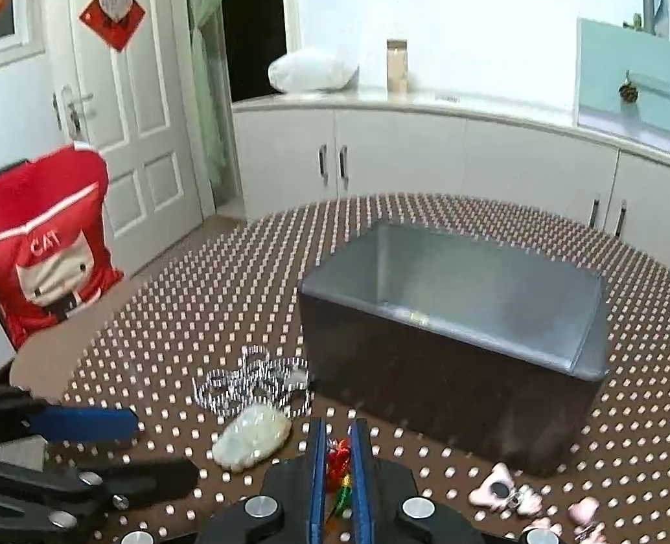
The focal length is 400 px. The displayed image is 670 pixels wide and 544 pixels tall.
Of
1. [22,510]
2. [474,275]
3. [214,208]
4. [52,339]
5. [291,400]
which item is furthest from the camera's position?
[214,208]

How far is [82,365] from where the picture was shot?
242mm

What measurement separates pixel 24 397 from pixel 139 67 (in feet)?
6.67

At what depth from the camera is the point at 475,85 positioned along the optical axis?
123.0 cm

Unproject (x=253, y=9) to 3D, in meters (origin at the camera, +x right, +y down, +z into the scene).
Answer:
(-0.453, -1.520, 1.897)

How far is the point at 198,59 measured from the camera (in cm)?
199.9

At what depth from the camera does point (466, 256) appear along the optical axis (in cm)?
22.9

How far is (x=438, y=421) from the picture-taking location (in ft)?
0.56

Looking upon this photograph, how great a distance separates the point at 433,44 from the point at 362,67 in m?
0.30

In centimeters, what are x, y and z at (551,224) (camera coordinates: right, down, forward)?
(24.6, -6.2, 41.1)

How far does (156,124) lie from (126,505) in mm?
2143

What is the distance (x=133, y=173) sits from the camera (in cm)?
177.3

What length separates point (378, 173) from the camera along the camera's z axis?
1.08m

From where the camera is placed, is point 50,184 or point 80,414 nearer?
point 80,414

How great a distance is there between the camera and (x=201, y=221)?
2344 millimetres

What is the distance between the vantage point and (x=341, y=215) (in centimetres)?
43.7

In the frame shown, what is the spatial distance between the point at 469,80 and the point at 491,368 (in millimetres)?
1365

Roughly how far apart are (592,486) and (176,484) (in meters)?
0.19

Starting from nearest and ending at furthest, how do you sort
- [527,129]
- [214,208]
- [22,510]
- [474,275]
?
[22,510] → [474,275] → [527,129] → [214,208]

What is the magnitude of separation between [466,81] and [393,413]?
1.36 meters

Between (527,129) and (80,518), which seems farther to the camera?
(527,129)

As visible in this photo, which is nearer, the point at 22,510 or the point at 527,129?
the point at 22,510

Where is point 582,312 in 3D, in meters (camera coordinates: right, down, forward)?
(0.141, 0.018, 0.197)
